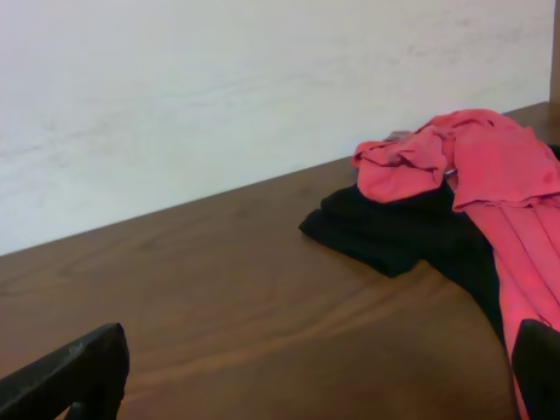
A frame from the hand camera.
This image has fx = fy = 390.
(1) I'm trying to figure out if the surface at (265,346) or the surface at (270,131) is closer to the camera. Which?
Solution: the surface at (265,346)
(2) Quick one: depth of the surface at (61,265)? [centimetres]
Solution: 55.4 cm
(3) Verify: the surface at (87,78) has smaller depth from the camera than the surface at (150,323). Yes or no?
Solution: no
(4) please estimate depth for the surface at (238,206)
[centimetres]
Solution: 57.6 cm
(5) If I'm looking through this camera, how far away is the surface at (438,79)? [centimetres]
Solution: 59.9 cm
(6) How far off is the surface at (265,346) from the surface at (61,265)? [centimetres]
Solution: 36.0 cm
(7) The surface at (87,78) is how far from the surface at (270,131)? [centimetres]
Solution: 25.1 cm
